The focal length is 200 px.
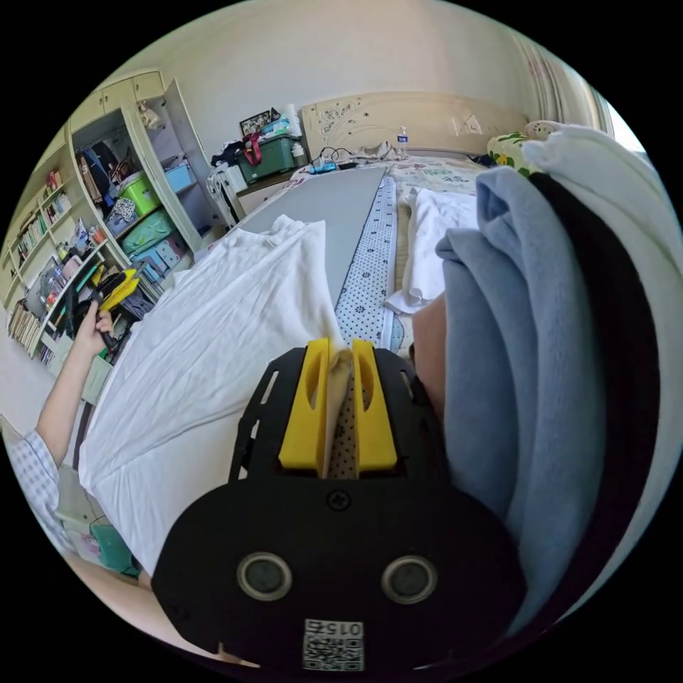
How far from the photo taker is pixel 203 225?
2.43m

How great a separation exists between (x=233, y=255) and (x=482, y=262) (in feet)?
1.99

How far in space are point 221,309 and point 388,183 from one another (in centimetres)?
83.8

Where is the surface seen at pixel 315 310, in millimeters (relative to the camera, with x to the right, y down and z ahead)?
(-40, -50, 266)

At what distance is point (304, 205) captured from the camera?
25.99 inches

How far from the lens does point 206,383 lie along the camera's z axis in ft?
0.79

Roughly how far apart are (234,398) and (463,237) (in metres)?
0.27

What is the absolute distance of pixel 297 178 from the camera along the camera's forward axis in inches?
50.19

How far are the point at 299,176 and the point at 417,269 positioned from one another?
1.77m

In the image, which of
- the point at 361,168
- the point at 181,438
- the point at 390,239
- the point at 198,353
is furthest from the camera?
the point at 361,168

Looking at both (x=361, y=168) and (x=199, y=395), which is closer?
(x=199, y=395)

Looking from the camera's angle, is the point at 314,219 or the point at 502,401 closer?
the point at 502,401

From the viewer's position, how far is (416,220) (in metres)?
0.36

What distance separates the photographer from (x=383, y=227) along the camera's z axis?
421mm

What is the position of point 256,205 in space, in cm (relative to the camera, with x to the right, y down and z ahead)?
(-89.9, -144.8, 163.2)

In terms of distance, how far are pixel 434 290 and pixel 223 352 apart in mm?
321

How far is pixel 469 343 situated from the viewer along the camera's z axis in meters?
0.09

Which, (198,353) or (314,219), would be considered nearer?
(198,353)

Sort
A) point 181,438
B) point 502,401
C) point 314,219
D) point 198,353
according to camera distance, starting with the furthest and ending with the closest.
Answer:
1. point 314,219
2. point 198,353
3. point 181,438
4. point 502,401

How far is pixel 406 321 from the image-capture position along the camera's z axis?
264mm

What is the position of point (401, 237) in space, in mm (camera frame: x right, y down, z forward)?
(122, -237, 384)

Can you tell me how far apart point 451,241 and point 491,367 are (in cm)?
8.7

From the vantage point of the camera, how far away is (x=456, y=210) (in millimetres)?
358
